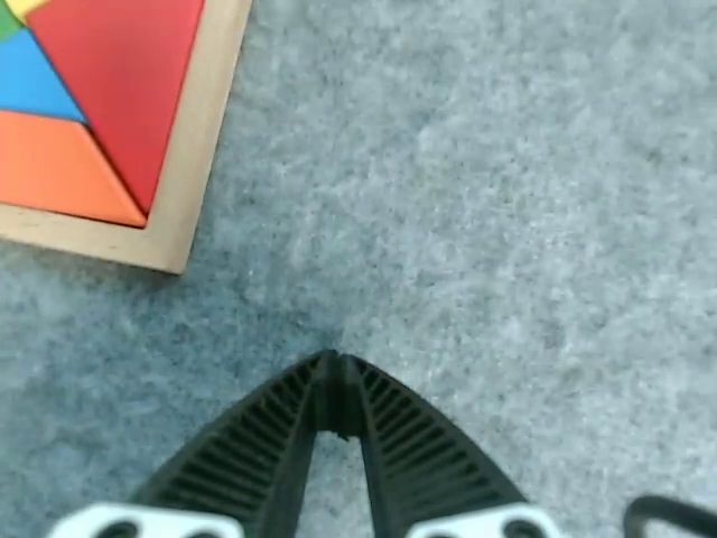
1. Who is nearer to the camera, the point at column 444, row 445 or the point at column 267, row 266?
The point at column 444, row 445.
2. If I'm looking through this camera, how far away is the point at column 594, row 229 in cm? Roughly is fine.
14 cm.
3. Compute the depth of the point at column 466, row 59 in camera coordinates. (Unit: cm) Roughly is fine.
15 cm.
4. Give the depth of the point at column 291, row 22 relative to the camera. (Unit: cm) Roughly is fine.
15 cm.
